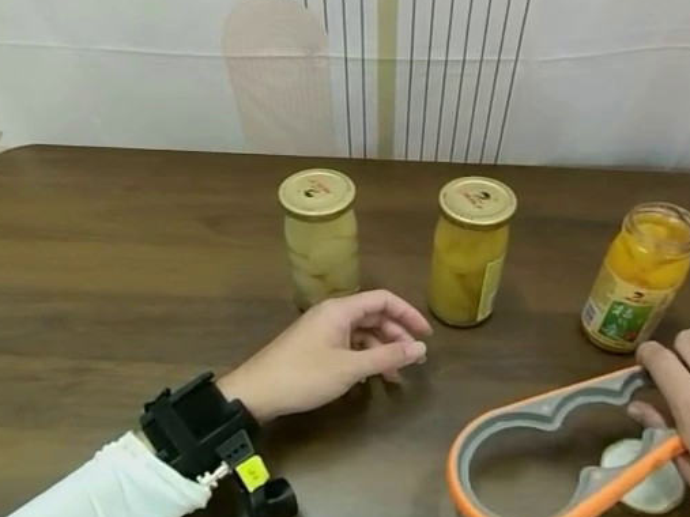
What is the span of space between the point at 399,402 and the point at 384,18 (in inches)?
14.18

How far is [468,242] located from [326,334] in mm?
135

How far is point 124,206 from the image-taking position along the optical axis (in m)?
0.67

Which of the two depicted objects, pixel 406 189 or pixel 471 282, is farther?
pixel 406 189

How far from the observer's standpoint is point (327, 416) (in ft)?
1.61

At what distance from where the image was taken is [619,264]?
0.46 m

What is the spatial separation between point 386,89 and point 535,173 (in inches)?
8.10

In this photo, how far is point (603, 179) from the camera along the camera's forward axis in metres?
0.70

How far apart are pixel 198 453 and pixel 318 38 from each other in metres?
0.40

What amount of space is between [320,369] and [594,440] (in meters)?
0.20

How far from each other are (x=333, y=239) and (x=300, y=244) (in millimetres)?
25

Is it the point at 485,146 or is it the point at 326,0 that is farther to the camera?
the point at 485,146

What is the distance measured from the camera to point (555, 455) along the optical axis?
0.46 metres

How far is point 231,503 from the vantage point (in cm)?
44.7

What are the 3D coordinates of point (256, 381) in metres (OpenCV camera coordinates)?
(-0.054, 0.084, 0.415)

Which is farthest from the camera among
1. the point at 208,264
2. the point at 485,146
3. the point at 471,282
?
the point at 485,146

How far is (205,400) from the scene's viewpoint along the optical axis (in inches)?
15.91

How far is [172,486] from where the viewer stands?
1.261 ft

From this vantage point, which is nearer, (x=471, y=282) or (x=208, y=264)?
(x=471, y=282)

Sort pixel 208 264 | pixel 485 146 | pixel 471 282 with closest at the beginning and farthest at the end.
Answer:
pixel 471 282, pixel 208 264, pixel 485 146

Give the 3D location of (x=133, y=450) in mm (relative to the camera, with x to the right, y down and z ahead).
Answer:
(-121, 122, 390)

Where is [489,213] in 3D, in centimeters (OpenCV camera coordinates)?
(10.2, -3.6, 44.9)

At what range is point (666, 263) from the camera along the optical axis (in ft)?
1.46
